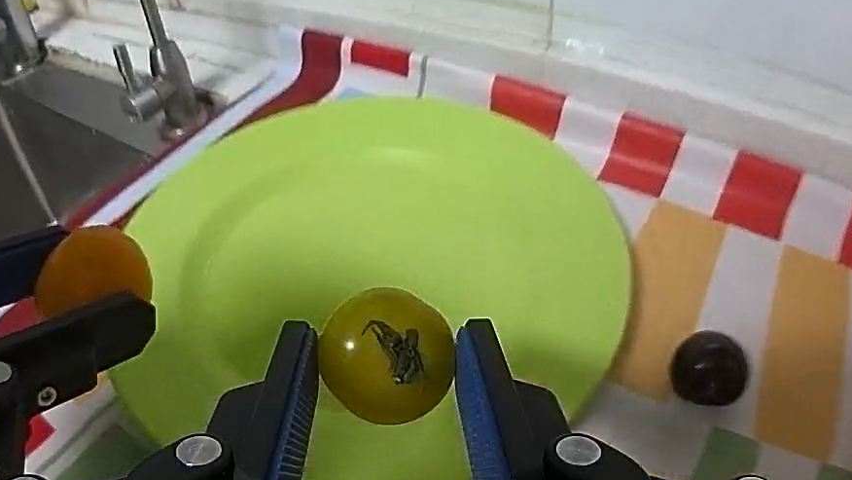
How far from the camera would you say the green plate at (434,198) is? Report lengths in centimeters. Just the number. 27.9
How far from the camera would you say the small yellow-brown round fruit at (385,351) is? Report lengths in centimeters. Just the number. 11.3
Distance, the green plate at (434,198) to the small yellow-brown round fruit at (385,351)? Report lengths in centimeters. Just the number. 16.9
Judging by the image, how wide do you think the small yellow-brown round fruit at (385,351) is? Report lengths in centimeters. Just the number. 2.8
